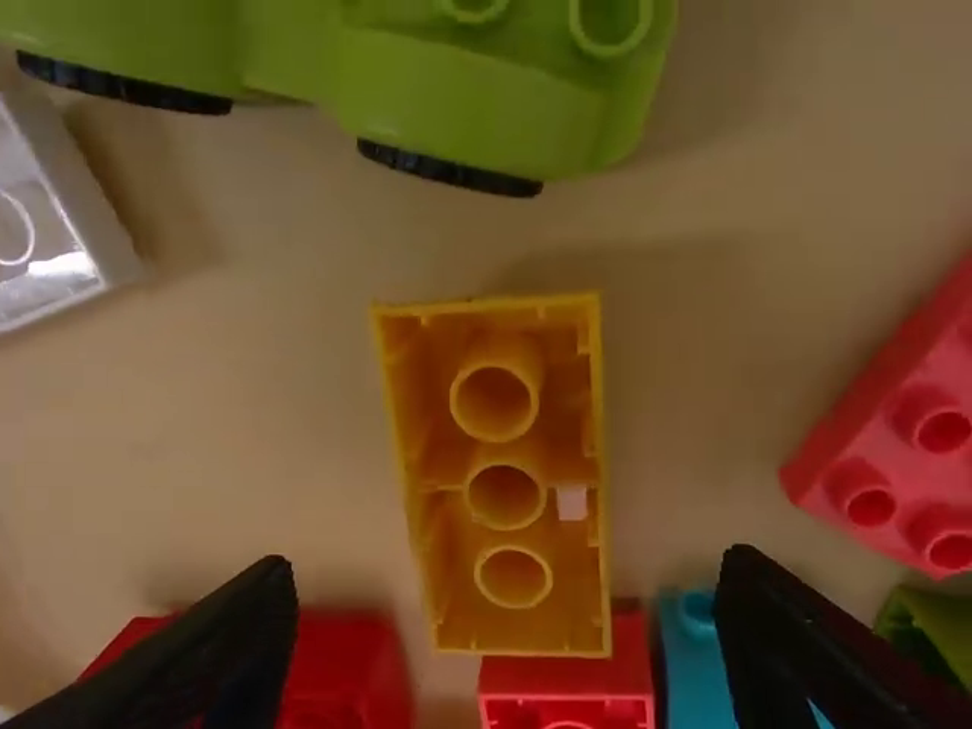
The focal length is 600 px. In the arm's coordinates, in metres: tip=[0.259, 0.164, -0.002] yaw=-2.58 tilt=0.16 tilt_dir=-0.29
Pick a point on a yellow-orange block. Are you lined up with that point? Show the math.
Yellow-orange block: at (504, 476)
Going straight down, the gripper lands at: (505, 560)
Gap right in the picture ≈ 0.000 m
Gap up in the picture ≈ 0.013 m
Picture right, in the arm's axes = (cos(yaw), sin(yaw)) = (cos(-2.58), sin(-2.58)) = (-0.846, -0.533)
Picture up, in the arm's axes = (-sin(yaw), cos(yaw)) = (0.533, -0.846)
Move = gap right × picture right + gap up × picture up = 0.000 × (-0.846, -0.533) + 0.013 × (0.533, -0.846) = (0.007, -0.011) m
New position = tip + move = (0.259, 0.164) + (0.007, -0.011) = (0.266, 0.153) m
Length of the move = √(0.007² + (-0.011)²) = 0.013 m
Lined up (within 0.02 m)? 0.013 < 0.02, so yes
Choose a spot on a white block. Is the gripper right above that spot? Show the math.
White block: at (53, 228)
Going straight down, the gripper lands at: (505, 560)
Gap right in the picture ≈ -0.081 m
Gap up in the picture ≈ 0.053 m
Picture right, in the arm's axes = (cos(yaw), sin(yaw)) = (cos(-2.58), sin(-2.58)) = (-0.846, -0.533)
Picture up, in the arm's axes = (-sin(yaw), cos(yaw)) = (0.533, -0.846)
Move = gap right × picture right + gap up × picture up = -0.081 × (-0.846, -0.533) + 0.053 × (0.533, -0.846) = (0.097, -0.002) m
New position = tip + move = (0.259, 0.164) + (0.097, -0.002) = (0.356, 0.162) m
Length of the move = √(0.097² + (-0.002)²) = 0.097 m
Lined up (within 0.02 m)? 0.097 ≥ 0.02, so no
